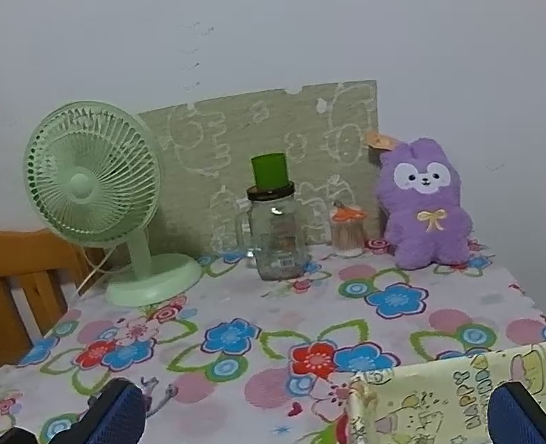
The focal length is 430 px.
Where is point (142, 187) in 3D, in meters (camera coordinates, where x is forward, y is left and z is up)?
(0.567, 0.178, 0.049)

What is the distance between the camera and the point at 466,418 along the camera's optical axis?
0.258m

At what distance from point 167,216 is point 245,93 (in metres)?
0.269

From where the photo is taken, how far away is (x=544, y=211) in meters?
0.708

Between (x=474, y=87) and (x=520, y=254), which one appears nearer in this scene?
(x=474, y=87)

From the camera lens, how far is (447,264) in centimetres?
60.8

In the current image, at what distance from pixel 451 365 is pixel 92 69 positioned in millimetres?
760

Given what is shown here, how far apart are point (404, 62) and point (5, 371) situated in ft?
2.938

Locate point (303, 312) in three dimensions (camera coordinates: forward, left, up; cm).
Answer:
(54.9, -3.9, -11.7)

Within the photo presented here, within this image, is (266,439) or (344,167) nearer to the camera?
(266,439)

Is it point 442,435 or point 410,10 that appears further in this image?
point 410,10

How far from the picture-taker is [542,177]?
0.690m

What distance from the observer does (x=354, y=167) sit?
2.407 ft

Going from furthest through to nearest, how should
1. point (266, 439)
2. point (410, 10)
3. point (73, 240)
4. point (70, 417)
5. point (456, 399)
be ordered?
point (410, 10) > point (73, 240) > point (70, 417) > point (266, 439) > point (456, 399)

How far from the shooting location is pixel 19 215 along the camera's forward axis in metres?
0.817

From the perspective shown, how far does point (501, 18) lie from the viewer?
24.22 inches

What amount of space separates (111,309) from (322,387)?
1.298ft

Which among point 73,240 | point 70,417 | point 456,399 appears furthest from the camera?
point 73,240

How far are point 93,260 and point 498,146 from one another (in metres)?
0.801

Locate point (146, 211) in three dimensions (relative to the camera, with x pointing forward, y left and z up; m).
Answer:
(0.590, 0.179, 0.017)

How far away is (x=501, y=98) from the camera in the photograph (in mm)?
660

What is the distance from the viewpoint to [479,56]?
0.644 m

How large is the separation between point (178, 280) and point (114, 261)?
235 millimetres
